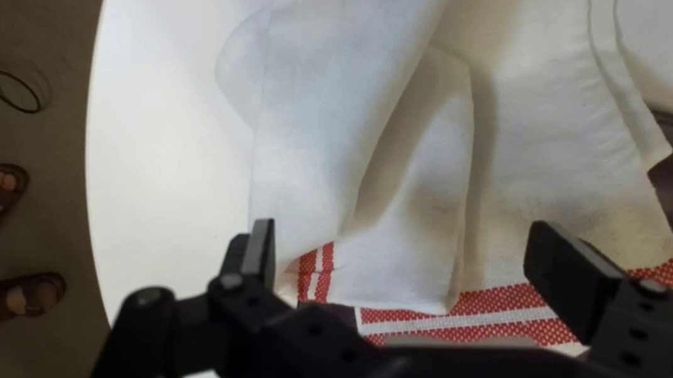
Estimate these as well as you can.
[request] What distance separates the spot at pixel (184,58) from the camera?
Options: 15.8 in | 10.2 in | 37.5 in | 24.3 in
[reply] 10.2 in
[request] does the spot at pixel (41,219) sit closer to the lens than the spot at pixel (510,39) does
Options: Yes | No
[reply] No
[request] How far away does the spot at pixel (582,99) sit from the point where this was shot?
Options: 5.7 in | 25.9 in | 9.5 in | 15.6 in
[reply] 9.5 in
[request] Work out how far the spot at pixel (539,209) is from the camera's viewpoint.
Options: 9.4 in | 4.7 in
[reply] 9.4 in
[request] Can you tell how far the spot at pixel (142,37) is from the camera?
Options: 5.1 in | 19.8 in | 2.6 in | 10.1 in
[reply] 10.1 in
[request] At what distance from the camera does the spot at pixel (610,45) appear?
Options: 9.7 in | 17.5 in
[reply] 9.7 in
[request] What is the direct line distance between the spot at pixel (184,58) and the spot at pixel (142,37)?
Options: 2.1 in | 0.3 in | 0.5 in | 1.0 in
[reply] 1.0 in
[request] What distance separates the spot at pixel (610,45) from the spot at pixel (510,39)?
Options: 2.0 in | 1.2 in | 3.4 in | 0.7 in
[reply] 2.0 in
